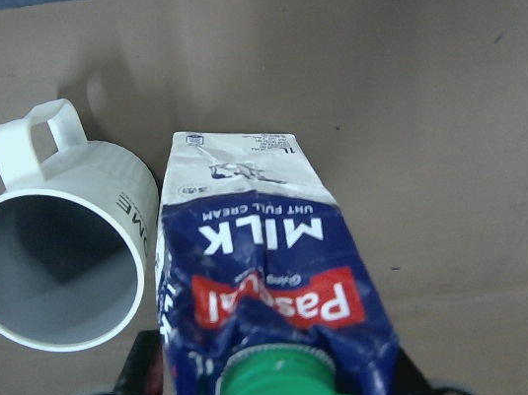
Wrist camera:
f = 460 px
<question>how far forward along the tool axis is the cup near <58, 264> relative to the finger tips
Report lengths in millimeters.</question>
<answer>98 millimeters.</answer>
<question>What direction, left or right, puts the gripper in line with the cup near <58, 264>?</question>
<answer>Left.</answer>
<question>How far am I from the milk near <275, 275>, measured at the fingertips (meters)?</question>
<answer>0.038 meters.</answer>
